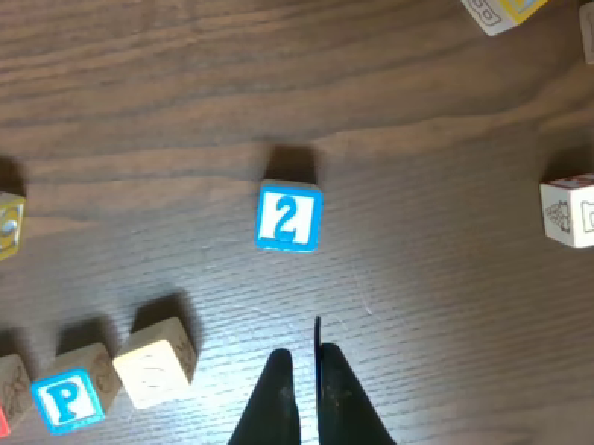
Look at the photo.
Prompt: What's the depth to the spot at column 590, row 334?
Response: Its depth is about 28.6 centimeters.

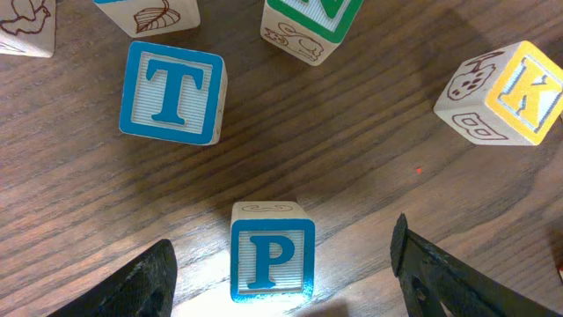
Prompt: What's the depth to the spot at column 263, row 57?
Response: Its depth is about 12.5 centimeters.

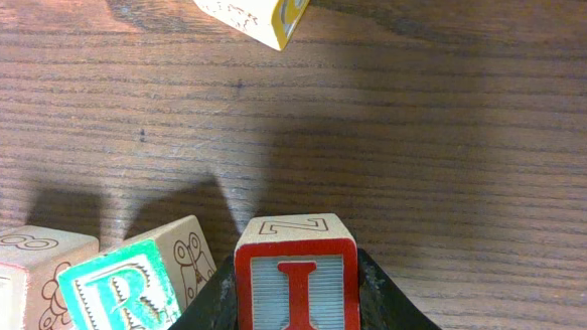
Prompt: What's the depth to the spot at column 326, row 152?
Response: Its depth is about 10.9 centimeters.

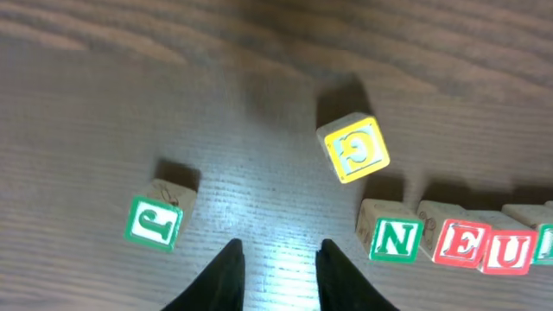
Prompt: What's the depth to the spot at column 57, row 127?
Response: Its depth is about 18.0 centimeters.

